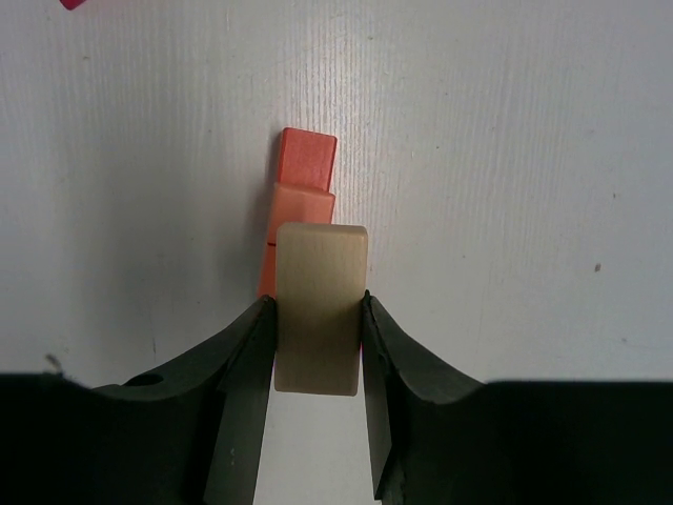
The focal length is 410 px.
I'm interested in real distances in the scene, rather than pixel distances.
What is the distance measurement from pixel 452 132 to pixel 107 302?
0.800 ft

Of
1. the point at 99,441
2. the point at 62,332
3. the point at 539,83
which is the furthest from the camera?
the point at 539,83

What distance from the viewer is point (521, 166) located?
284 millimetres

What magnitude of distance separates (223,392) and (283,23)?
0.738 feet

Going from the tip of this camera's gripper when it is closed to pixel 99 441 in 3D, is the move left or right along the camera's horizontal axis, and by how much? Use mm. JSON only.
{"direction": "left", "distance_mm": 19}

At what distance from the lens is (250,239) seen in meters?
0.26

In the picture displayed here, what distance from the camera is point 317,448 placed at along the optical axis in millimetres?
306

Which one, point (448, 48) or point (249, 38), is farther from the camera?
point (448, 48)

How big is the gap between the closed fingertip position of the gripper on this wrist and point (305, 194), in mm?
71

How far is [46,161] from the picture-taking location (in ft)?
0.75

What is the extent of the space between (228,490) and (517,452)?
0.235 feet

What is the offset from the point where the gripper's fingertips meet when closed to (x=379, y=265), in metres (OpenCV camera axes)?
(0.035, -0.012, 0.132)

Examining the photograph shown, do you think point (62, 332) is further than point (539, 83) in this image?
No

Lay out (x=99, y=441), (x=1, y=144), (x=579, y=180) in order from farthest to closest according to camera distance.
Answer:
(x=579, y=180) > (x=1, y=144) > (x=99, y=441)

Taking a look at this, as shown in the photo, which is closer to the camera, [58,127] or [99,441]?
[99,441]

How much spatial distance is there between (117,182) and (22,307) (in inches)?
3.74

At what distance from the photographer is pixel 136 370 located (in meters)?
0.27

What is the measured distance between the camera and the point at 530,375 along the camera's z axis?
32.9cm

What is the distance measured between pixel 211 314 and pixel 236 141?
0.11m

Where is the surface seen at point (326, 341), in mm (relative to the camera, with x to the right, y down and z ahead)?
(-4, 28, 140)

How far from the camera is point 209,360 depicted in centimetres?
8.6

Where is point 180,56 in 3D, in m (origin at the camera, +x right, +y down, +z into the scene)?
(-0.088, -0.113, 0.228)

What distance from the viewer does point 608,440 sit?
0.03 metres

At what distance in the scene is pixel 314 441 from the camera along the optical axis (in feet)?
1.00

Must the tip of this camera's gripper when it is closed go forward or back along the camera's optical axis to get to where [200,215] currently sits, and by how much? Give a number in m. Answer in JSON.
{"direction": "forward", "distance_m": 0.101}

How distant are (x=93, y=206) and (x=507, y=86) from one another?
0.882 feet

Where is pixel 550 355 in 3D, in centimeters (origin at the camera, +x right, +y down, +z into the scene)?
(17.2, 7.7, 32.8)
